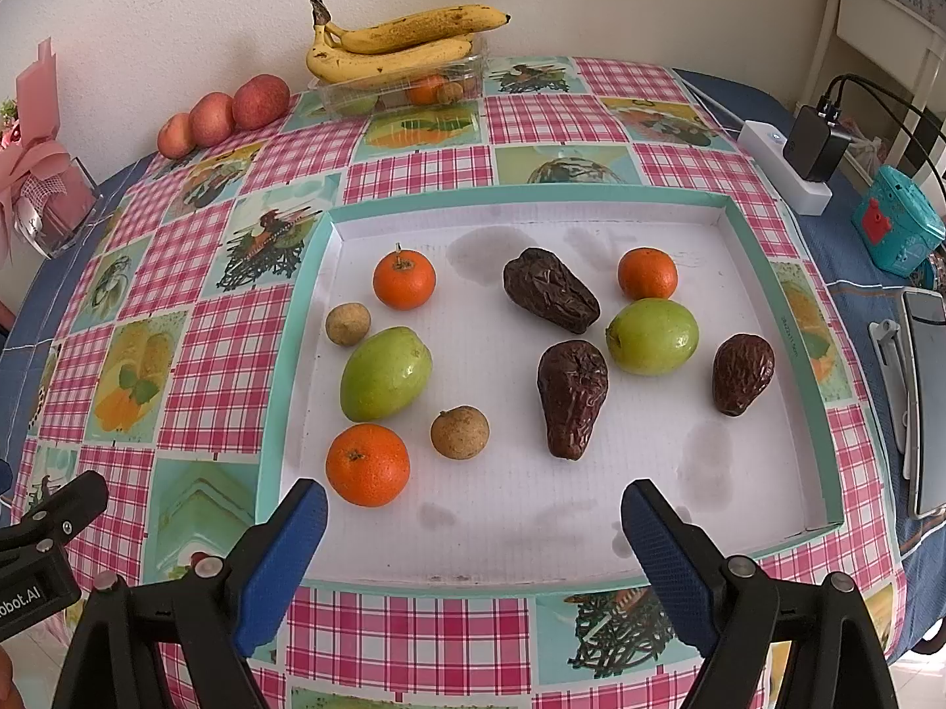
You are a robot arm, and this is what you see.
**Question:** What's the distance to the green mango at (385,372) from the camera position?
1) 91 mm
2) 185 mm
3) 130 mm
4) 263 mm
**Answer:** 2

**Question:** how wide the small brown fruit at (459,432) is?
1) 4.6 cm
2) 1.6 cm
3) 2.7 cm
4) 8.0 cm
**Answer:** 3

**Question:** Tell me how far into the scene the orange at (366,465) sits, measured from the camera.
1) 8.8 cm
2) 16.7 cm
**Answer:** 2

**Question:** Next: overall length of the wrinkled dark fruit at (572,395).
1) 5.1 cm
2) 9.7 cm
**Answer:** 1

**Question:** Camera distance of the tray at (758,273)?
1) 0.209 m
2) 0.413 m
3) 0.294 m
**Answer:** 1

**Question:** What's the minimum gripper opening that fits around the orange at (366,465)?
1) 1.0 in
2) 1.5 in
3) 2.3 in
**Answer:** 2

